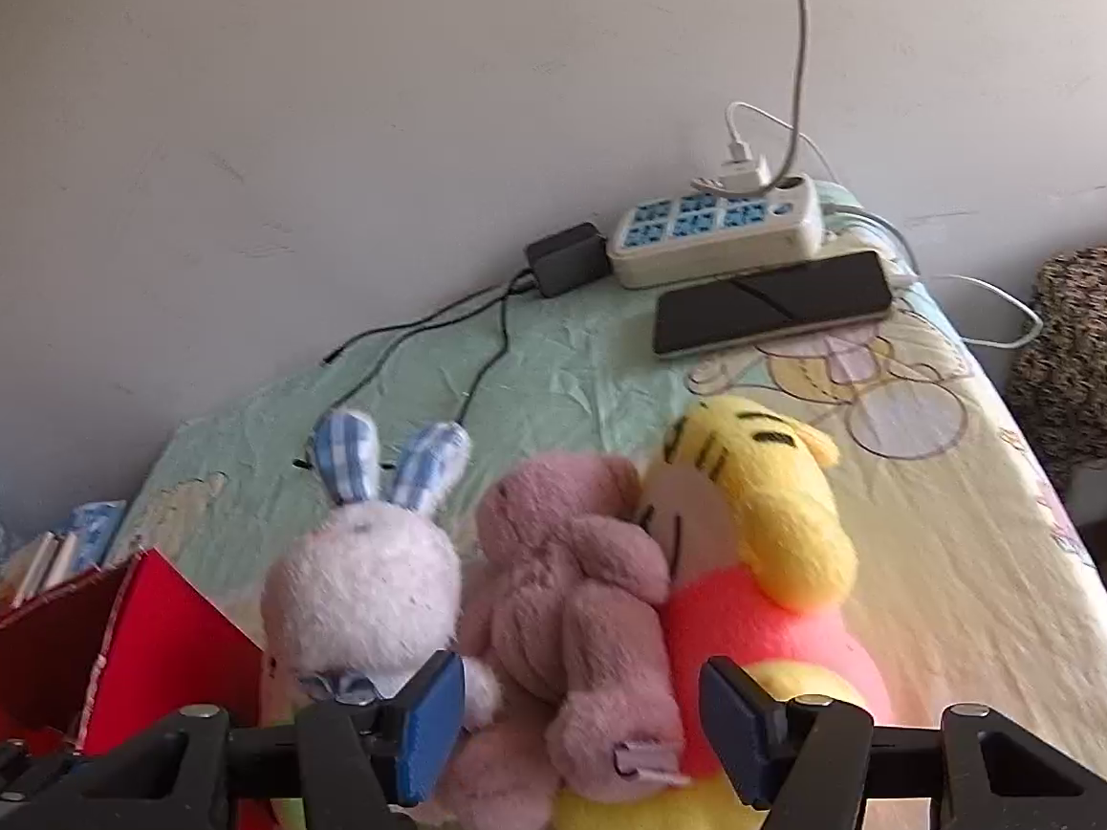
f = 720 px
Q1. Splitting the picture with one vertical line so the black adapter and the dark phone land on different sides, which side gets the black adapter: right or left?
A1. left

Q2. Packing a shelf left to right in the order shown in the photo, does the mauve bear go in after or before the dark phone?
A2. before

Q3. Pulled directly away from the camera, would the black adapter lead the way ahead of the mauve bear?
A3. yes

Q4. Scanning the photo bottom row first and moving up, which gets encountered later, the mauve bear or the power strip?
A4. the power strip

